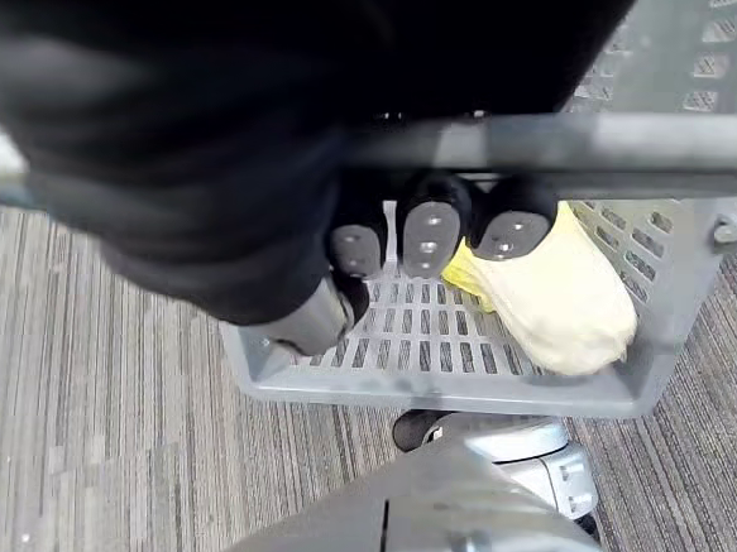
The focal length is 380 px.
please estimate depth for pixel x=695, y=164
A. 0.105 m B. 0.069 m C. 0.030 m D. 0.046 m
B
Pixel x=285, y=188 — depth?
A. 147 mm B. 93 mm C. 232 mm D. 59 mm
D
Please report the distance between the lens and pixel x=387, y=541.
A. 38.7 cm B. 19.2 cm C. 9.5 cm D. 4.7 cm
C
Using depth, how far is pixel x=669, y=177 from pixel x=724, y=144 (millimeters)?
9 mm.
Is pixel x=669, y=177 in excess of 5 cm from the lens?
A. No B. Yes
B
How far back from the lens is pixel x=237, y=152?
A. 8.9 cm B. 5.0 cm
B
